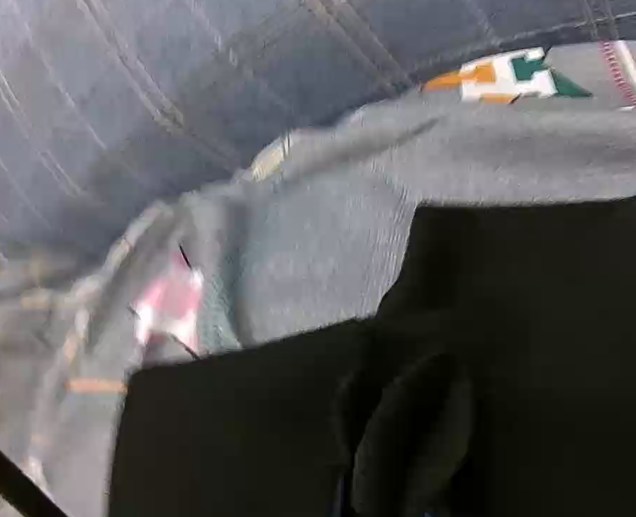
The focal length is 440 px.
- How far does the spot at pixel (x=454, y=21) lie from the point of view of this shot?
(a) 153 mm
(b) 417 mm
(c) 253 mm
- c
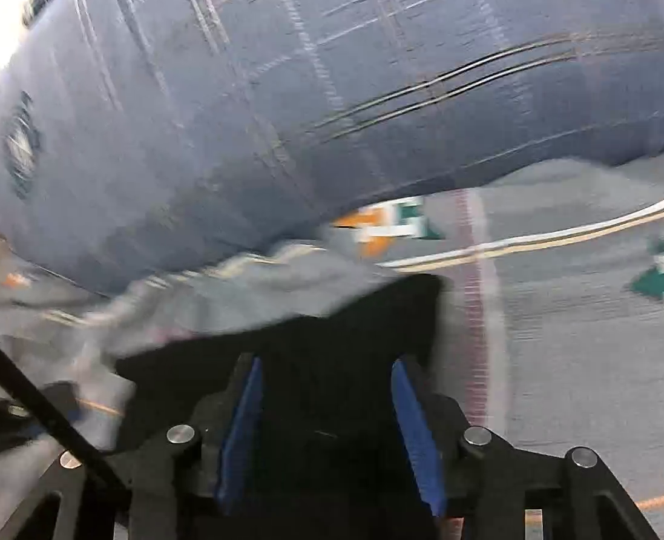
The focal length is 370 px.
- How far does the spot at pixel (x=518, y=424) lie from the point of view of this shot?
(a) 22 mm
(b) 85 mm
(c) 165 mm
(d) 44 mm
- c
